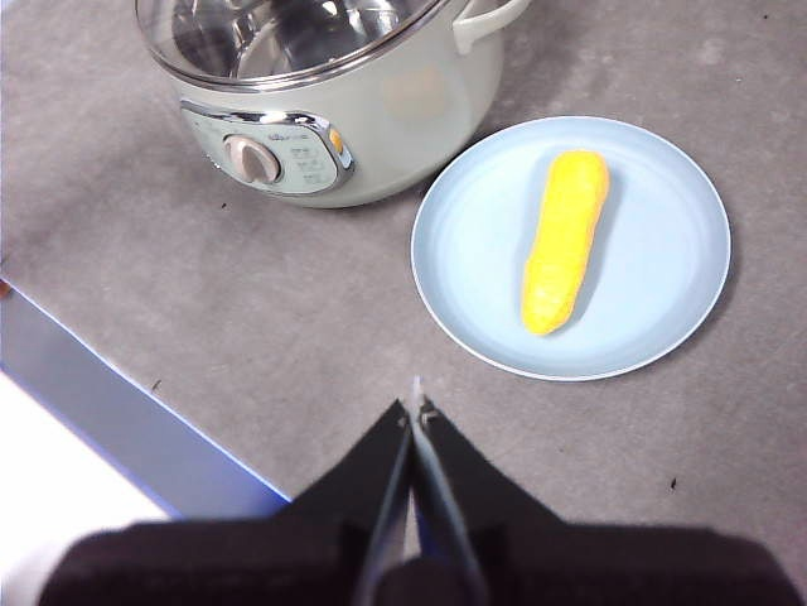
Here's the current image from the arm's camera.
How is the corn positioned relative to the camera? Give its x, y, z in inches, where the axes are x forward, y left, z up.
14.0, -3.7, 1.5
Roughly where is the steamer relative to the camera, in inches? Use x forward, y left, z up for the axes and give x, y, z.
13.8, 0.8, 4.6
